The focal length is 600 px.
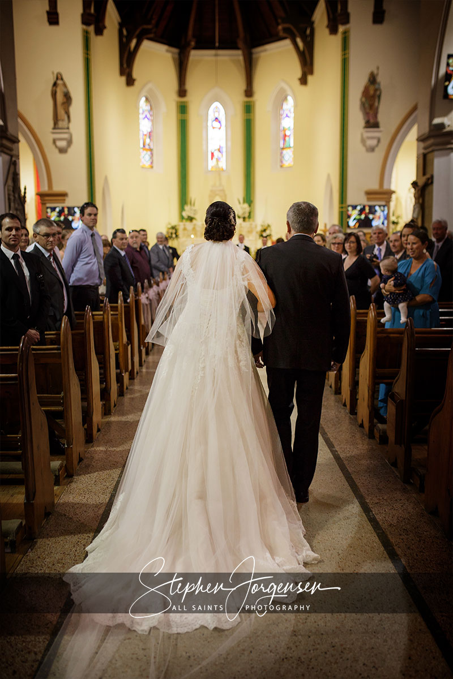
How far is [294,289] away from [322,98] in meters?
12.5

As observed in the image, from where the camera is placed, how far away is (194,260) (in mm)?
2770

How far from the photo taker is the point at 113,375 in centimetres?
520

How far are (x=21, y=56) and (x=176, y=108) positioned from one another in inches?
250

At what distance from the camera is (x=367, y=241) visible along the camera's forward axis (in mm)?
11250

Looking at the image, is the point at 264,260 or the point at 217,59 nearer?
the point at 264,260

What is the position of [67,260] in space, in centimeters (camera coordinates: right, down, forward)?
(-163, -81, 612)

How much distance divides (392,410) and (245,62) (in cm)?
1501

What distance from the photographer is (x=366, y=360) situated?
4438 millimetres

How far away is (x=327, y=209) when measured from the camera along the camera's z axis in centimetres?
1396

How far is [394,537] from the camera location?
2896 mm

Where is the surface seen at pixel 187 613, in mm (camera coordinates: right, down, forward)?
(-147, 1023, 2229)

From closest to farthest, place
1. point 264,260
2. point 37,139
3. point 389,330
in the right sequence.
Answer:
point 264,260
point 389,330
point 37,139

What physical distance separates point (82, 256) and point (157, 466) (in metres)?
3.97

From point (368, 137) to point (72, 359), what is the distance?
9.74 metres

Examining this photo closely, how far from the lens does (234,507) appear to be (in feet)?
8.33

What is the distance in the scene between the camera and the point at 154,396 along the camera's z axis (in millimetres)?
2758

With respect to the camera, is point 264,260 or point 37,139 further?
point 37,139

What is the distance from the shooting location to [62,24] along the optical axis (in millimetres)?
11484

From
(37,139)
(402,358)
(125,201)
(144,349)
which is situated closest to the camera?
(402,358)

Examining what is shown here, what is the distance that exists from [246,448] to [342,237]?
3.67 m

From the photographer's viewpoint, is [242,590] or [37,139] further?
[37,139]

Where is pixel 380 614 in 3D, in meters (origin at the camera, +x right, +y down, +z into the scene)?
(0.59, 1.05, 2.28)
